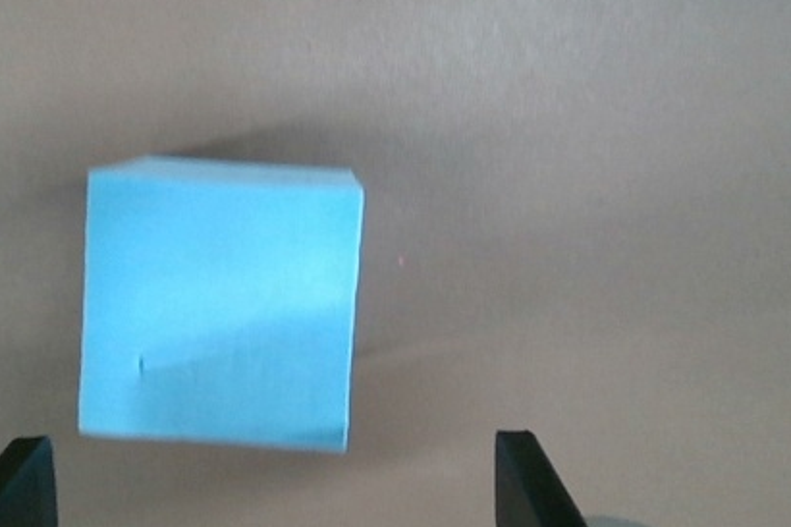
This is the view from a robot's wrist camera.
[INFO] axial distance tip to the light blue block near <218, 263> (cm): 1.2
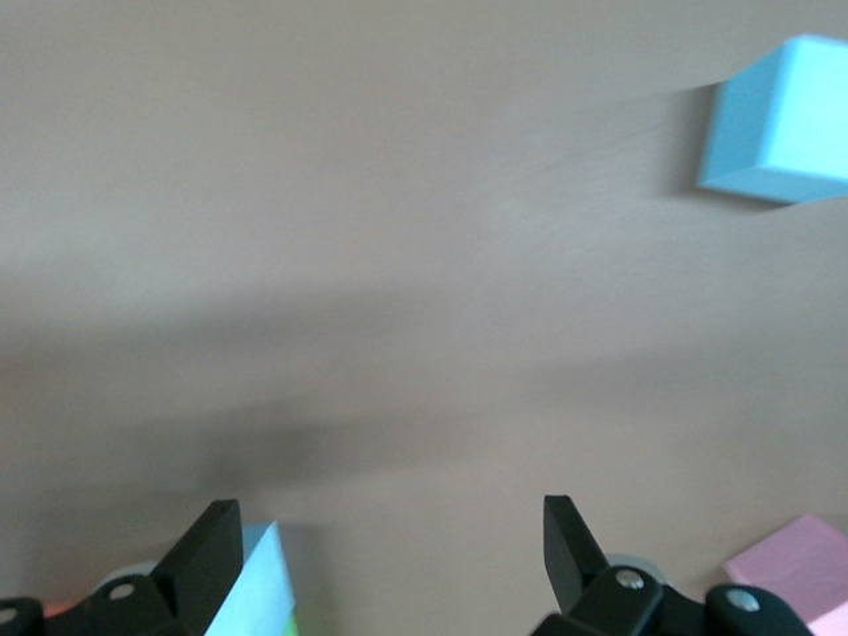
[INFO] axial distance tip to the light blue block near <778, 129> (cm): 9.5
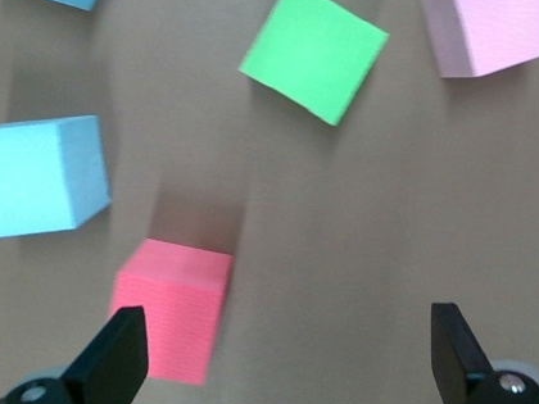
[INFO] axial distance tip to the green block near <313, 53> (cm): 12.2
